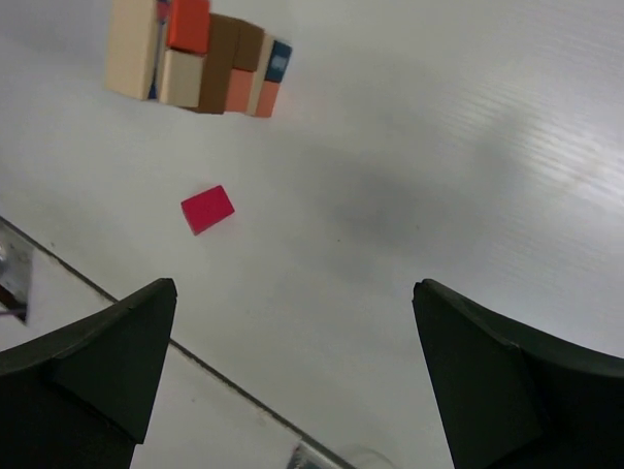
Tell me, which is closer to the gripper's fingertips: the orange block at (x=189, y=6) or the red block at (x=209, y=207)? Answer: The orange block
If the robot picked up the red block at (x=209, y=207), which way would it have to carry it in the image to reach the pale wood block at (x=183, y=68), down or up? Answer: Up
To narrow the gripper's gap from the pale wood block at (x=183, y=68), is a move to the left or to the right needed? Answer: Left
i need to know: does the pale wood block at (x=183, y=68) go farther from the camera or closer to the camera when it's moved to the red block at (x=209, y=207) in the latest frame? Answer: Farther
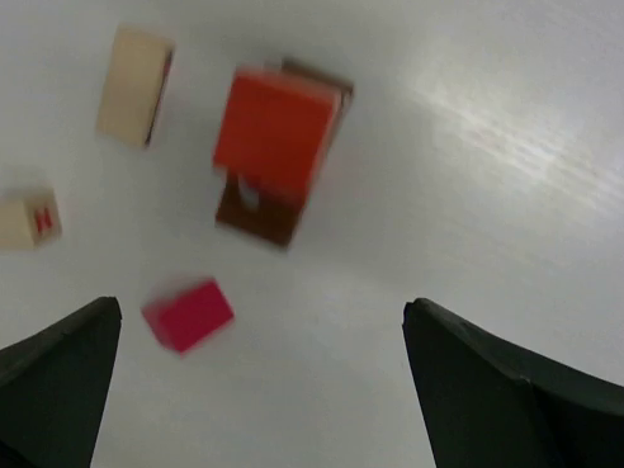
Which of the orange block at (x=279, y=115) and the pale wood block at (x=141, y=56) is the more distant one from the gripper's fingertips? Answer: The pale wood block
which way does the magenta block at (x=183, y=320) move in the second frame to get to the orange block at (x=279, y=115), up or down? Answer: Up
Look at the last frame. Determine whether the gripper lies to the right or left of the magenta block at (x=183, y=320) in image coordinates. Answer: Right
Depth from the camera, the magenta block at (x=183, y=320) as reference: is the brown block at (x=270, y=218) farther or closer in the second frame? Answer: Closer
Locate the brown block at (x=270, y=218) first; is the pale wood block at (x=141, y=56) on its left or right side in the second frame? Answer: Left
